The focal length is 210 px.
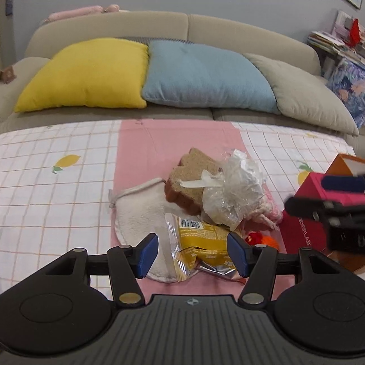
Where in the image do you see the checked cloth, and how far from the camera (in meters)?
(37, 197), 0.323 meters

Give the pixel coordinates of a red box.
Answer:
[313, 219]

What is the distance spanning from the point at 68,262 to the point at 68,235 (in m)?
0.24

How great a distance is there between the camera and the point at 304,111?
0.58 meters

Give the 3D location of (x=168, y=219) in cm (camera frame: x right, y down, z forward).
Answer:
(-1.9, 4.9, 27.1)

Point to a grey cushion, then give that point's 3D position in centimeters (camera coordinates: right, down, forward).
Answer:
[306,93], at (43.0, -31.7, 59.3)

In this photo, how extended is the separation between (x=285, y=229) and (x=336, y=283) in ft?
0.95

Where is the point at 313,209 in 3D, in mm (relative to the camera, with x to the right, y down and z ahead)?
(100, 20, 137)

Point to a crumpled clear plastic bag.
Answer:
[233,187]

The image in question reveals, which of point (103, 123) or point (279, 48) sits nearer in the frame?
point (103, 123)

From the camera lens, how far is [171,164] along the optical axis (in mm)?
414

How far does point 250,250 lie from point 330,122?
757 millimetres

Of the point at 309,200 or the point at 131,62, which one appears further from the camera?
the point at 131,62

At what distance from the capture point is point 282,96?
0.58 m

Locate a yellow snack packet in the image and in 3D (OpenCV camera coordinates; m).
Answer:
[203, 247], at (0.025, 0.080, 0.250)

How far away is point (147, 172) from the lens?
39.3cm

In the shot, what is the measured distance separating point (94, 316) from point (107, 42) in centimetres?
84.5

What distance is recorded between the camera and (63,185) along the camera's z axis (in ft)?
1.14

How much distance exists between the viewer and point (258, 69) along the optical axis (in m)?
0.69

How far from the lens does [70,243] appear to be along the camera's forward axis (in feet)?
0.91

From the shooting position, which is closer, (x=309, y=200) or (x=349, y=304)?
(x=349, y=304)

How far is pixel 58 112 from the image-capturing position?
1.709ft

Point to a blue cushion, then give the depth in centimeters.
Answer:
(206,75), 54.6 centimeters
